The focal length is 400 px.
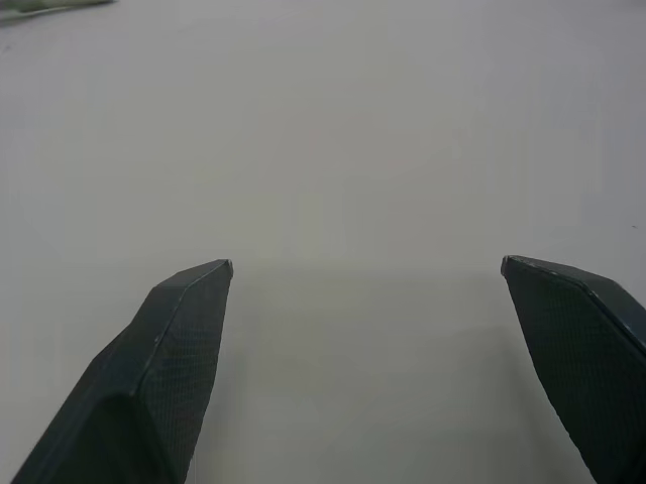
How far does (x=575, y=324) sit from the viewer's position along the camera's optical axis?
0.072 m

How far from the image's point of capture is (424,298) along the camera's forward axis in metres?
0.109

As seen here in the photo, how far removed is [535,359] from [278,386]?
5.8 centimetres

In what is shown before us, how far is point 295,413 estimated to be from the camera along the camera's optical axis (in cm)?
9.3

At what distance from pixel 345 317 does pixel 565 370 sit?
5.3 cm

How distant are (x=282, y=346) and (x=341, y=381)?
1.8 centimetres

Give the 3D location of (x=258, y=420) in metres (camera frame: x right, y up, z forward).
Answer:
(-0.015, -0.041, 0.091)

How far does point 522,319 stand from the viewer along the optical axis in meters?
0.090

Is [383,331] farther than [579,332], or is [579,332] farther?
[383,331]

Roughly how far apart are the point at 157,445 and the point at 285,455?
0.035m

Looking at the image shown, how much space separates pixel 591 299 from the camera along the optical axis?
68mm

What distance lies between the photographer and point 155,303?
0.225ft

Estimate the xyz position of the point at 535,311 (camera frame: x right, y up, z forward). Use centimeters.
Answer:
(4.6, -1.5, 8.6)

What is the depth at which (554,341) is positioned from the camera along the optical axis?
7.9 cm

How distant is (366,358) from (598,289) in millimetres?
54

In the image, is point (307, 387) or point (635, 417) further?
point (307, 387)

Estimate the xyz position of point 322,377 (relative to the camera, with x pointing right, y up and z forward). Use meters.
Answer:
(0.000, -0.033, 0.099)

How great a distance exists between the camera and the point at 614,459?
0.063 metres

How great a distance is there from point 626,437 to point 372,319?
2.31 inches

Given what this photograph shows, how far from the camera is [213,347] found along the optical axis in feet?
0.277
